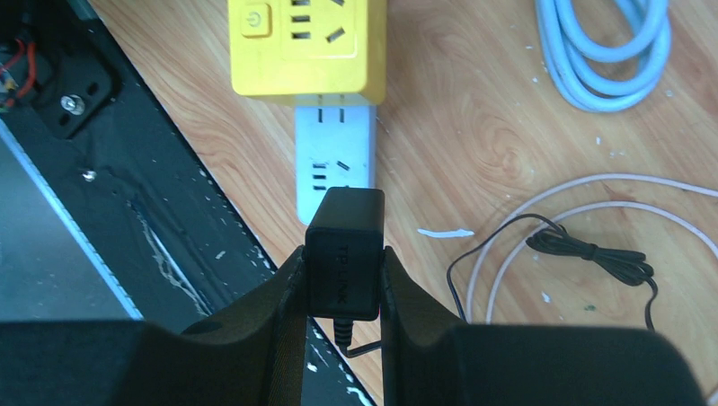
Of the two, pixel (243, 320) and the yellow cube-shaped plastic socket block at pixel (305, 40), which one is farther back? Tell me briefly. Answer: The yellow cube-shaped plastic socket block at pixel (305, 40).
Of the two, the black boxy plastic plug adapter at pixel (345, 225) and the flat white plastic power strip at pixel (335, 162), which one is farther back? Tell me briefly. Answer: The flat white plastic power strip.
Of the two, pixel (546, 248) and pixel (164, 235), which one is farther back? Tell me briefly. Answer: Pixel (164, 235).
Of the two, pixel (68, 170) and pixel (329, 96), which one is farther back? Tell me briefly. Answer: Pixel (68, 170).
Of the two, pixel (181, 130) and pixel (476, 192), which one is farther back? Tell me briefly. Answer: Pixel (181, 130).
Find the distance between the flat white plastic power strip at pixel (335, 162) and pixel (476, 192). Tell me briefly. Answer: Around 8.7 cm.
